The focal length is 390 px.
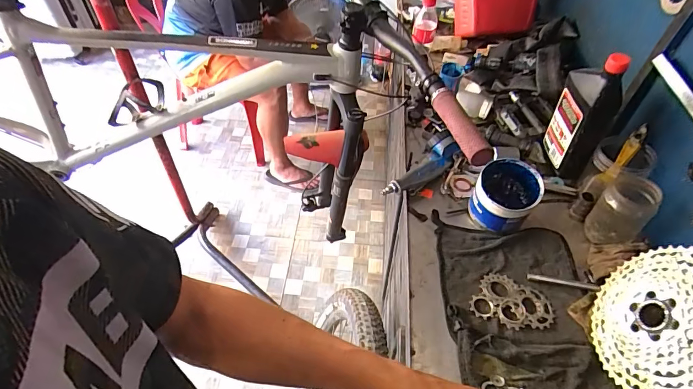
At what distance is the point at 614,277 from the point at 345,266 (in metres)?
1.107

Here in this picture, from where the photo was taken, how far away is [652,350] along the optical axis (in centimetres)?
47.6

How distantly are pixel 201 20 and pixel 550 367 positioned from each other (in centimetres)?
148.4

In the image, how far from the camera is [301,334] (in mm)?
401

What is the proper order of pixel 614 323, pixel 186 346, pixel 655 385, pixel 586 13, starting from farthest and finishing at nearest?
pixel 586 13 → pixel 614 323 → pixel 655 385 → pixel 186 346

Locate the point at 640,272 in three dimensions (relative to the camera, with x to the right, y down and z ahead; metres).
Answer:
(0.401, 0.106, 0.536)

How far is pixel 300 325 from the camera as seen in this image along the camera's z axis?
0.410m

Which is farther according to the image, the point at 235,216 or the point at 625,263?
the point at 235,216

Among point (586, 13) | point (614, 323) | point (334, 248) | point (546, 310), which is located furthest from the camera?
point (334, 248)

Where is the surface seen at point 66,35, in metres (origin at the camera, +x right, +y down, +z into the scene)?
(-0.506, -0.286, 0.710)

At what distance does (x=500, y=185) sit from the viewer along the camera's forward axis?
27.42 inches

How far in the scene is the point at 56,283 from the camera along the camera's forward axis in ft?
0.724

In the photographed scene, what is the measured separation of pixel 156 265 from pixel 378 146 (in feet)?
5.881

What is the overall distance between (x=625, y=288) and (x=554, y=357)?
0.138 metres

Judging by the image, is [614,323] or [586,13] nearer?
[614,323]

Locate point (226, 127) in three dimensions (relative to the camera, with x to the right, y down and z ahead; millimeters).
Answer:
(-654, -368, 2150)

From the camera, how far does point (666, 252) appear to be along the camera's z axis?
1.708ft

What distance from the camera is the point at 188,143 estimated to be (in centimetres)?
208.9

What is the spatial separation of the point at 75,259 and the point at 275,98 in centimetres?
135.0

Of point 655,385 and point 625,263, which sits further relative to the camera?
point 625,263

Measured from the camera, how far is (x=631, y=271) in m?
0.552

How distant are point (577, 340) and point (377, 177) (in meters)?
1.439

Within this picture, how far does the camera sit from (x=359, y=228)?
1.734 metres
